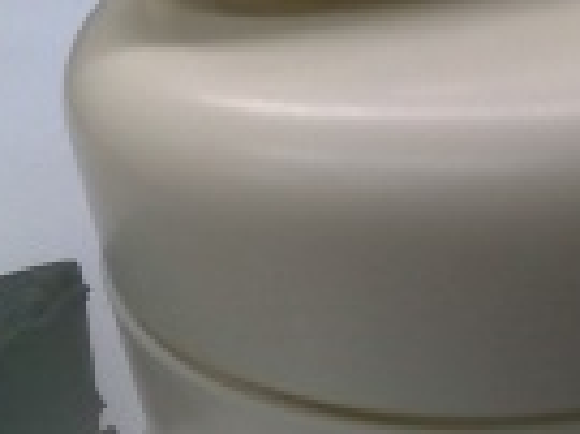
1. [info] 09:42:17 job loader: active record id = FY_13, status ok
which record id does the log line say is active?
FY_13
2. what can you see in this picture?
there's a large smooth beige object, a dark grey-green piece with a ragged edge, and a pale background.
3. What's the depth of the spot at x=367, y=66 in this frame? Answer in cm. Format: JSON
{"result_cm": 6.5}
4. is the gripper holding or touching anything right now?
i can't see the gripper's fingers in this shot, so i can't tell if it's holding or touching anything.
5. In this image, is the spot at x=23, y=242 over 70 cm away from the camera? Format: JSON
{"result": false}
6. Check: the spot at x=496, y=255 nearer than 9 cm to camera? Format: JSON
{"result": true}
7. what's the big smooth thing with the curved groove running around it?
it looks like a rounded, cream-coloured plastic body, maybe some kind of container, but it's too close up to be sure.
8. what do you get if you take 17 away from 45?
taking 17 away from 45 leaves 28.
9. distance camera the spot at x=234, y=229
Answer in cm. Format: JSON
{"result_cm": 6.4}
